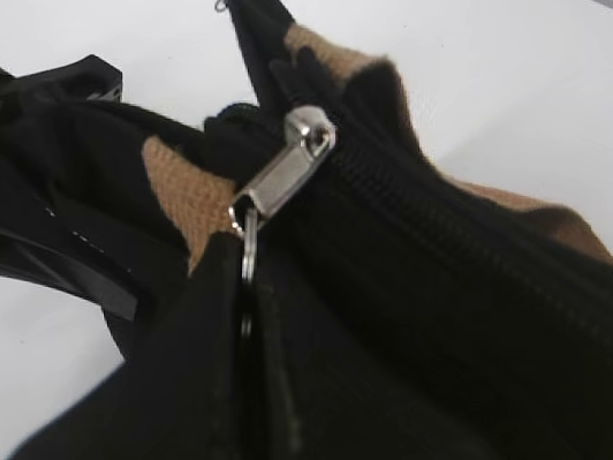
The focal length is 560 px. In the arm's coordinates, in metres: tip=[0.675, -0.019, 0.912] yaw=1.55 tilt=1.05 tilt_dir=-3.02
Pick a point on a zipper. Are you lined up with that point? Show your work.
Zipper: pixel (287, 175)
Going straight down, the gripper lands at: (338, 429)
Gap right in the picture ~ 0.014 m (as if seen from straight overhead; perspective puts the point's pixel left of the landing spot)
Gap up in the picture ~ 0.008 m
Picture right, in the arm's axes = (cos(yaw), sin(yaw)) = (cos(1.55), sin(1.55)) = (0.021, 1.000)
Picture up, in the arm's axes = (-sin(yaw), cos(yaw)) = (-1.000, 0.021)
Move = gap right * picture right + gap up * picture up = 0.014 * (0.021, 1.000) + 0.008 * (-1.000, 0.021) = (-0.008, 0.014) m
New position = tip + move = (0.675, -0.019) + (-0.008, 0.014) = (0.667, -0.005) m
Length of the move = sqrt((-0.008)**2 + 0.014**2) = 0.016 m
Lined up (within 0.02 m)? 0.016 < 0.02, so yes
